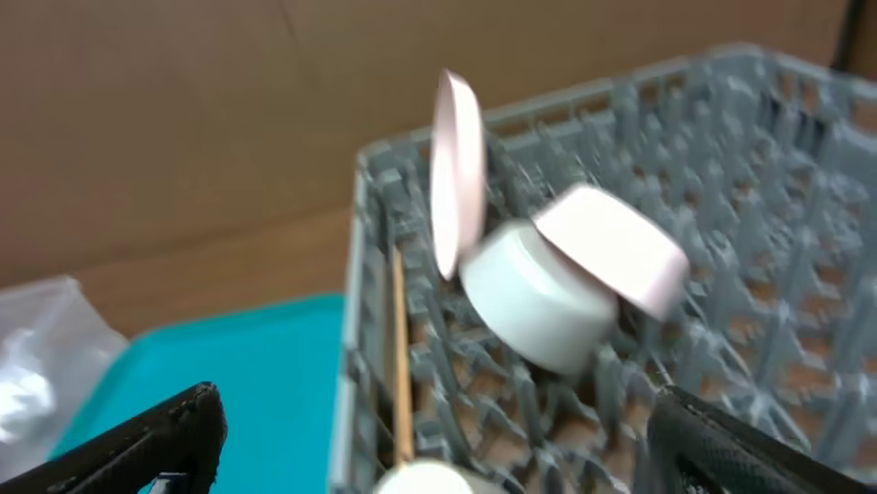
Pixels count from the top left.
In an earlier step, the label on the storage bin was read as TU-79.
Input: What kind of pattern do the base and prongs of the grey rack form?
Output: An open lattice pattern
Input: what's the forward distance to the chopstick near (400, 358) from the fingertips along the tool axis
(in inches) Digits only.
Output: 9.6
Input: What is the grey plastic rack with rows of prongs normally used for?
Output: Holding dishes while they dry
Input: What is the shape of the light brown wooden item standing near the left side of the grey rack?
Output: It is long, thin and straight, like a slender stick.
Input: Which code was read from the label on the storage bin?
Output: TU-79
